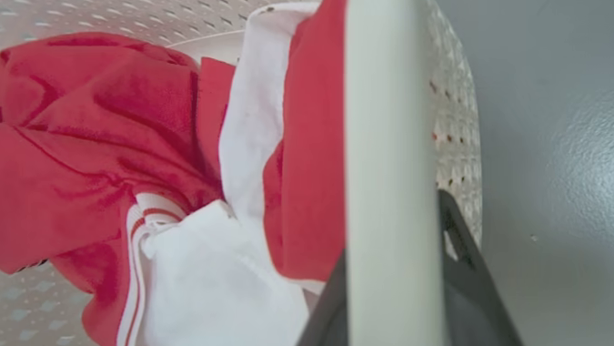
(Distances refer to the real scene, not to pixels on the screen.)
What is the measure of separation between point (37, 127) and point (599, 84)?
0.25 m

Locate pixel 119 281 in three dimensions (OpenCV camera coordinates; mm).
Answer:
(-76, 45, 202)

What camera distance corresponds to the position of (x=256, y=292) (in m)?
0.17

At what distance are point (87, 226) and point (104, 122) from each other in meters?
0.04

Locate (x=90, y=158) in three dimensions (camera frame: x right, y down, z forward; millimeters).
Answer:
(-84, -6, 192)

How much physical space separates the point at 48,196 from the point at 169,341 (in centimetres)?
7.7

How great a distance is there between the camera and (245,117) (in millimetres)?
178

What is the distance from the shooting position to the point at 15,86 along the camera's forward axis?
21.0 centimetres

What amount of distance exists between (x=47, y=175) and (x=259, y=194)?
9.0 cm

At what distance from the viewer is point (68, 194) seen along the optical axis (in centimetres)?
19.7

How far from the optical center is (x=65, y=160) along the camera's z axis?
193mm

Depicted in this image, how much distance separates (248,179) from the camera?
17.2 cm

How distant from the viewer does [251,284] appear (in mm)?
169

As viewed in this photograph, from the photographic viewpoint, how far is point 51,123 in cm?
19.9

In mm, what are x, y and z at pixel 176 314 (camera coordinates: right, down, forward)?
(-49, 54, 182)

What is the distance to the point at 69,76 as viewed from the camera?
20.9 centimetres

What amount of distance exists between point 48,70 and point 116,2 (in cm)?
4.2
